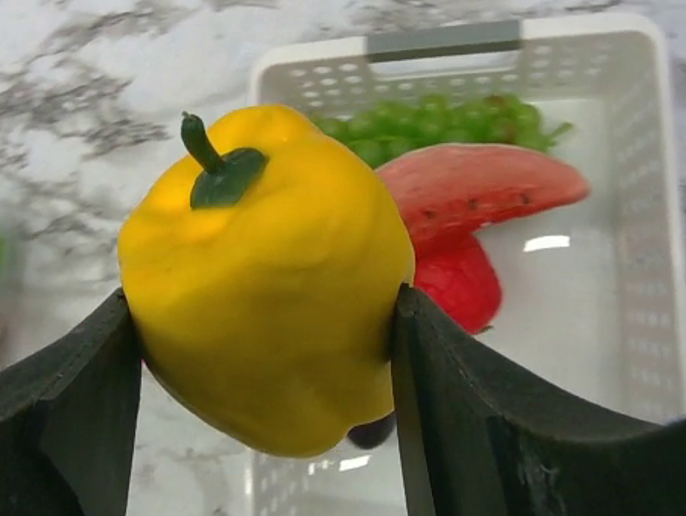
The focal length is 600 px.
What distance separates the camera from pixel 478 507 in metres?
0.074

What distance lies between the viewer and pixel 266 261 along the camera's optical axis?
12.1 cm

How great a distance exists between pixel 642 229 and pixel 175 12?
34.5cm

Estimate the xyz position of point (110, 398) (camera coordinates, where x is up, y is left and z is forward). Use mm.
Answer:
(-23, 38, 97)

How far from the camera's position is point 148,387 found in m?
0.119

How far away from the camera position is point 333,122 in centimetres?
36.5

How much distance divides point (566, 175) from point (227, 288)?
234mm

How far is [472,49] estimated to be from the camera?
1.002 ft

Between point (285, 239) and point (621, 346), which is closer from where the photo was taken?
point (285, 239)

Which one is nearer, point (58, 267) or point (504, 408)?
point (504, 408)

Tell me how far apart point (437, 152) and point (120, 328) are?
0.225 meters

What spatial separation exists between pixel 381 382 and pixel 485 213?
0.175 meters

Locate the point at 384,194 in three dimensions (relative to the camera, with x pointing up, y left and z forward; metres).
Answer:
(0.015, -0.009, 0.139)

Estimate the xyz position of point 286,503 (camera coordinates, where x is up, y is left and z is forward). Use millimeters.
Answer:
(-144, 33, 356)

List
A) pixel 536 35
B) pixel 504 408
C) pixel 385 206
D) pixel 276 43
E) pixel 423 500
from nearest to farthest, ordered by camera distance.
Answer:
pixel 504 408
pixel 423 500
pixel 385 206
pixel 536 35
pixel 276 43

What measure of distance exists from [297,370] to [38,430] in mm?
72

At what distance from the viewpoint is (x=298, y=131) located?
0.475 feet

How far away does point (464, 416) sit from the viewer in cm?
7.9

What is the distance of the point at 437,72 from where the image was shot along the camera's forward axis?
13.19 inches

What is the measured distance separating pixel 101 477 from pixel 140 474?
0.84 inches

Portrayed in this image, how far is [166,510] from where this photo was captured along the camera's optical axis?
0.405 meters

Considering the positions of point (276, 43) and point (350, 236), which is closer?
point (350, 236)

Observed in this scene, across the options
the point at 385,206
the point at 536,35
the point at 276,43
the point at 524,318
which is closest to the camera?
the point at 385,206
